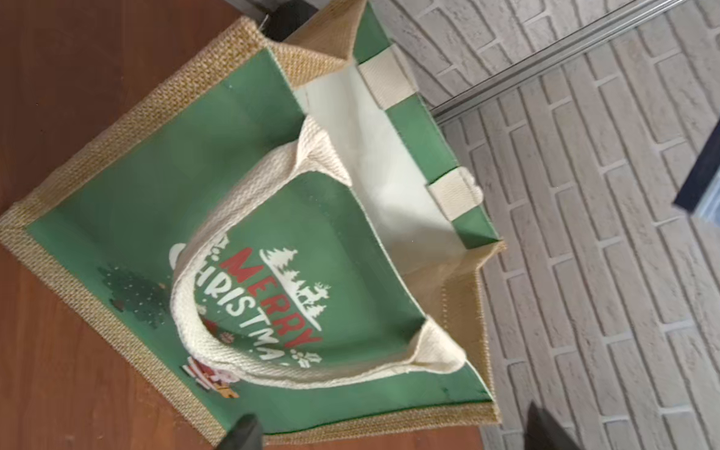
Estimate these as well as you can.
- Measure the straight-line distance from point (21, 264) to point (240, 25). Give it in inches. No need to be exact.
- I get 9 in.
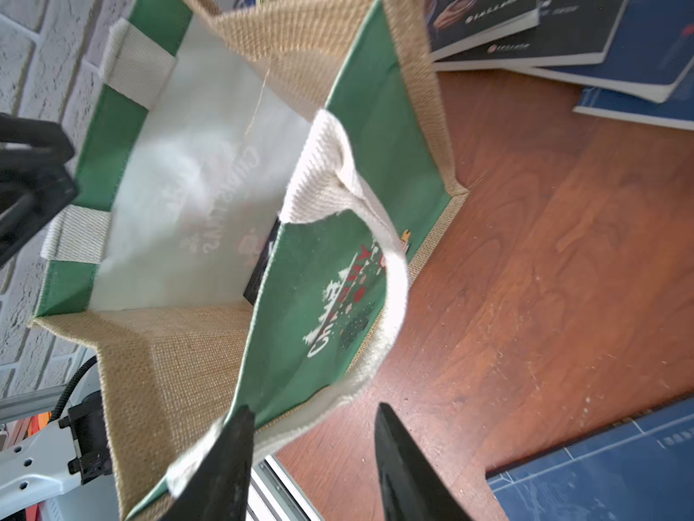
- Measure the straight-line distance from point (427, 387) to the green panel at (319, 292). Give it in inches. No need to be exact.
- I get 8 in.
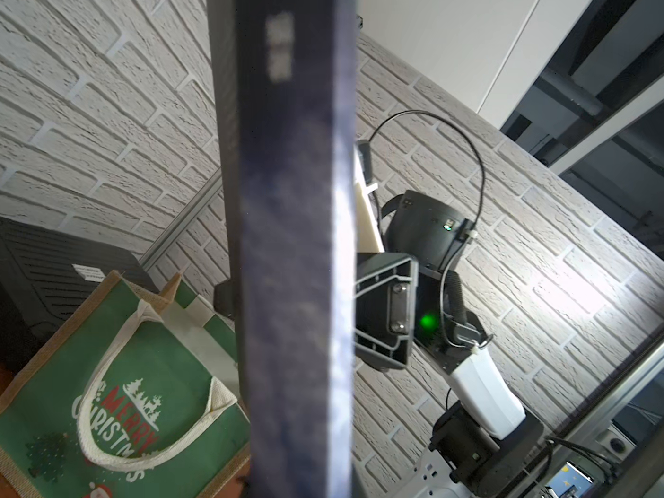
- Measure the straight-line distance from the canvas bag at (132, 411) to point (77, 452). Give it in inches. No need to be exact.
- I get 3 in.
